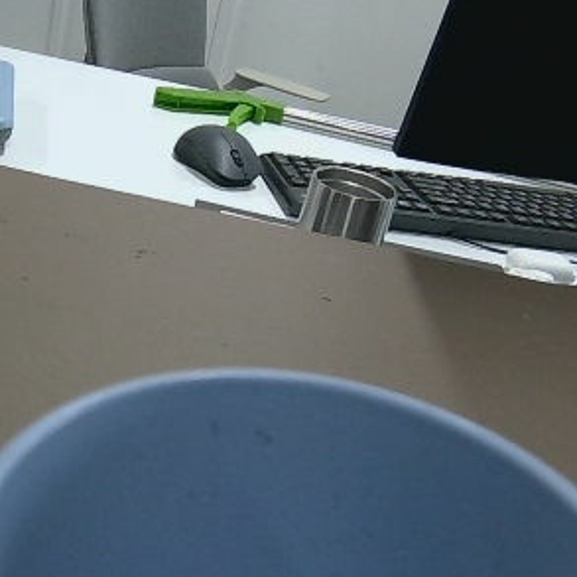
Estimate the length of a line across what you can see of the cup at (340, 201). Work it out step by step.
True span: about 5.5 cm
Endpoints: (308, 192), (391, 216)
Span in the image = sqrt((391 - 308)^2 + (216 - 192)^2) = 86 px
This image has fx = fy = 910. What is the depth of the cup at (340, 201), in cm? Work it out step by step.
Distance from the camera = focal length * true span / span in the image = 910 * 5.5 / 86 = 58.2 cm
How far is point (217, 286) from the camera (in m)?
0.466
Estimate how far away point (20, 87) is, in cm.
106.3
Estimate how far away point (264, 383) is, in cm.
20.6
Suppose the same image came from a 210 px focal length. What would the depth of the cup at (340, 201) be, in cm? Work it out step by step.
Distance from the camera = focal length * true span / span in the image = 210 * 5.5 / 86 = 13.4 cm
